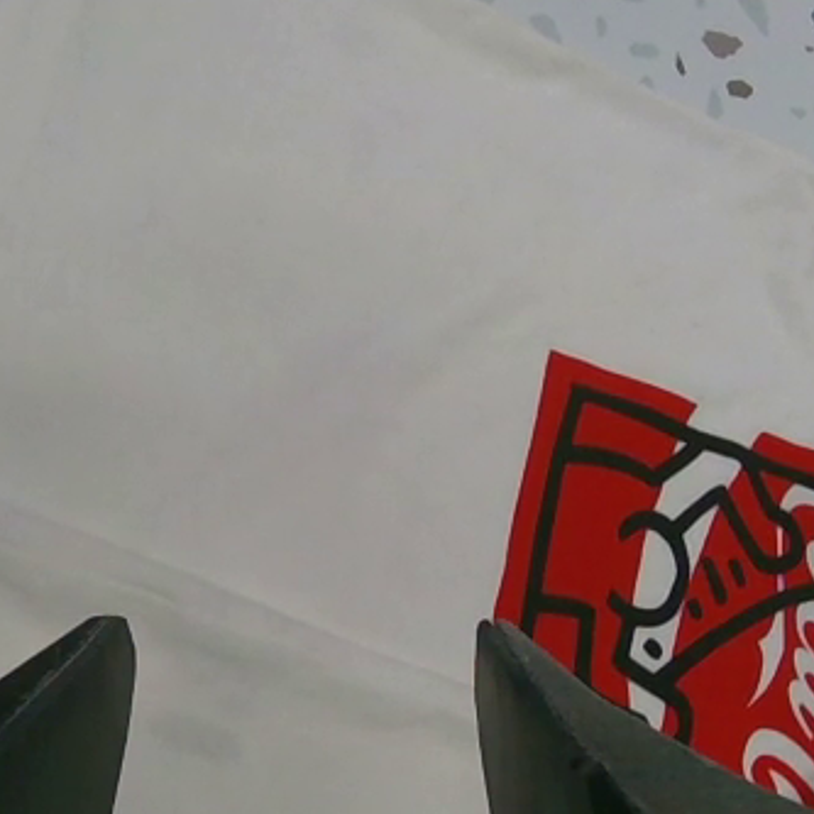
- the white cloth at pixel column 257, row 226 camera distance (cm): 32.0
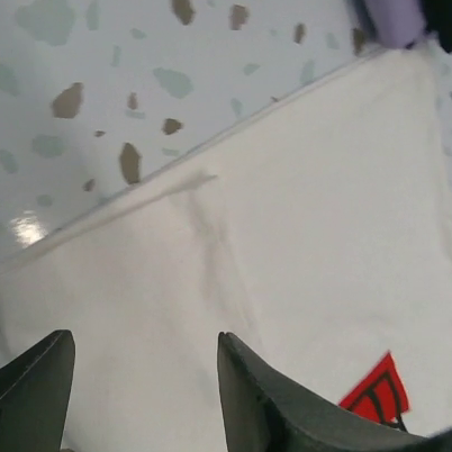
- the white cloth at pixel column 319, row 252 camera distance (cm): 30.7
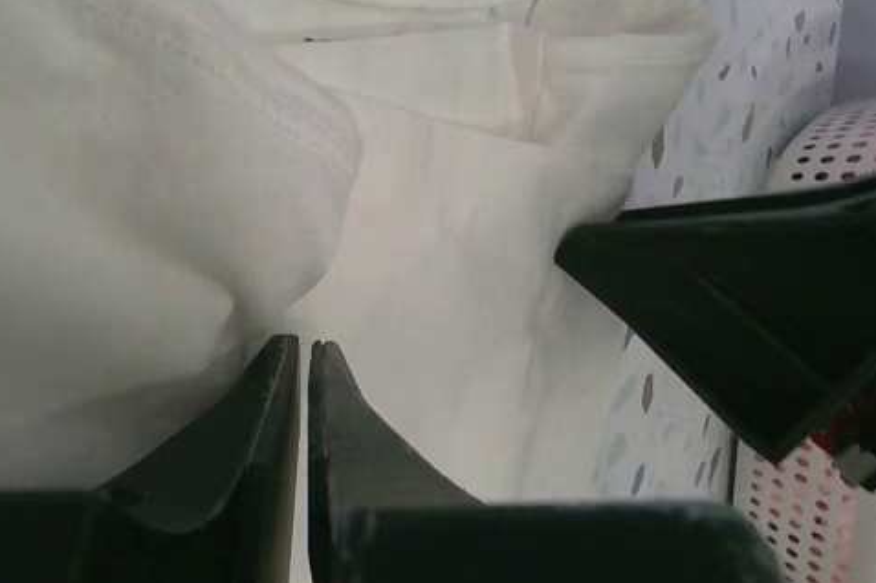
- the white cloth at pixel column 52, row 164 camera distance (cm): 11.5
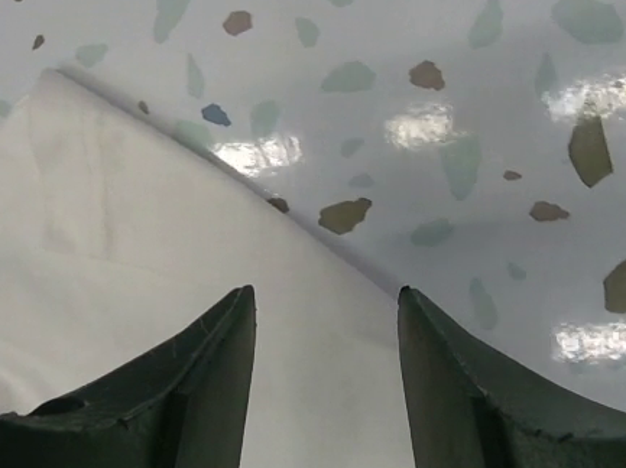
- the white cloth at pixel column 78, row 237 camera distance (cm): 22.3
